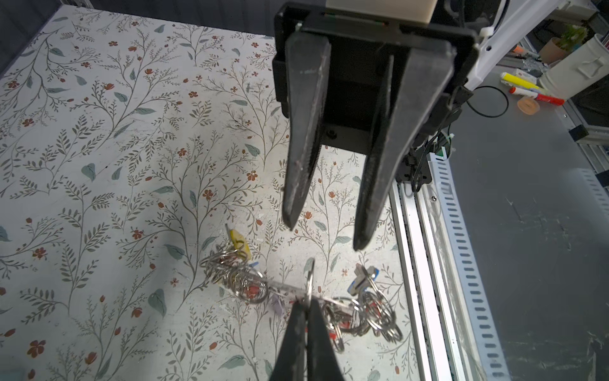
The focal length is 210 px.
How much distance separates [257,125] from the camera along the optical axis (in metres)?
0.415

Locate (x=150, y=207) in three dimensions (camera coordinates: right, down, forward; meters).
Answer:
(-0.234, 0.025, 0.325)

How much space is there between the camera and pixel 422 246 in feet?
1.186

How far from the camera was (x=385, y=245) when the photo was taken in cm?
35.2

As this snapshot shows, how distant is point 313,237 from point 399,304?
0.511ft

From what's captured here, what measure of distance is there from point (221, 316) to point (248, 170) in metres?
0.208

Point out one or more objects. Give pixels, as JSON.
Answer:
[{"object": "split ring", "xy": [309, 280]}]

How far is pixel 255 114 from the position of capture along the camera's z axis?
424 millimetres

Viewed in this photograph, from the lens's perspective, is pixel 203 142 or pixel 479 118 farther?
pixel 479 118

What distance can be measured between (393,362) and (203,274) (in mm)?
282

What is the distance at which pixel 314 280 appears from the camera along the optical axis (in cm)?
31.5

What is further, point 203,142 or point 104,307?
point 203,142

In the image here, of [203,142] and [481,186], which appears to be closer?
[203,142]

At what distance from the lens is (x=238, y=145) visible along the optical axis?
0.390 meters

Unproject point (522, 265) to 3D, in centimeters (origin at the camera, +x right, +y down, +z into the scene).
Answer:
(37.9, 12.2, 37.1)

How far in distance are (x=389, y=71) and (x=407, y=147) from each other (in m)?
0.037

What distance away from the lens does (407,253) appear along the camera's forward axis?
35.2 centimetres

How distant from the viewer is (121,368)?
247 millimetres
